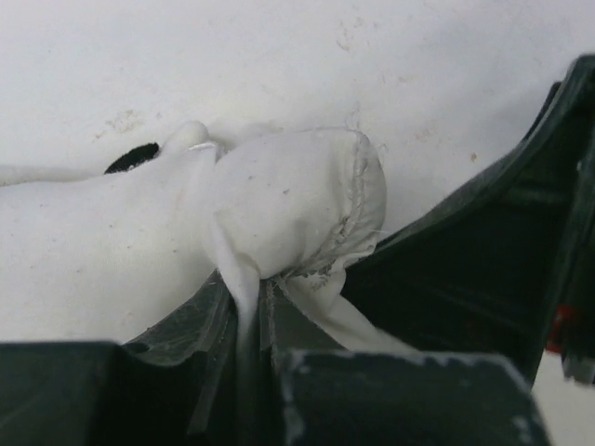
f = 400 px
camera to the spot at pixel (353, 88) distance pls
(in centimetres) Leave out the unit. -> 28.2
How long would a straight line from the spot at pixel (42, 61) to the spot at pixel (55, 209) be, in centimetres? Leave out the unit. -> 13.9
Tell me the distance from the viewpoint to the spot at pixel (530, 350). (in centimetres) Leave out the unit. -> 12.0
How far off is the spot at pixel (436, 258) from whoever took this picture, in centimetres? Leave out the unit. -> 13.7
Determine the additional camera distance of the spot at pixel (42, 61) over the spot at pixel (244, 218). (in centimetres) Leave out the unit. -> 17.4
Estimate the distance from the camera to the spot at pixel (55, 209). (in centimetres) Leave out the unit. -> 25.6
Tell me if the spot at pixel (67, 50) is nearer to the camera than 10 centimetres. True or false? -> False.
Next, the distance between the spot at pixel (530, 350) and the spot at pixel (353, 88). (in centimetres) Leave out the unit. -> 21.0
